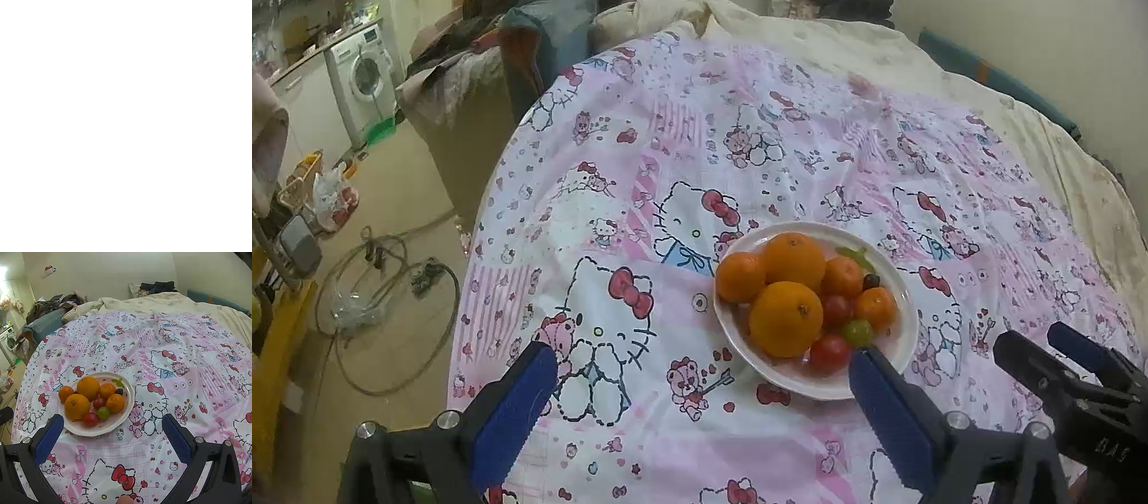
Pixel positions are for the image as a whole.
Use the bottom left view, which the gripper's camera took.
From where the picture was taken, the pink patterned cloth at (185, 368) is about 32cm away.
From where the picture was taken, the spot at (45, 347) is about 45cm away.
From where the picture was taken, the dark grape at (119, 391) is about 29cm away.
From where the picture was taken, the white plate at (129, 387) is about 29cm away.
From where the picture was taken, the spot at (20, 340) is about 65cm away.
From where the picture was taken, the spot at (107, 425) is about 24cm away.
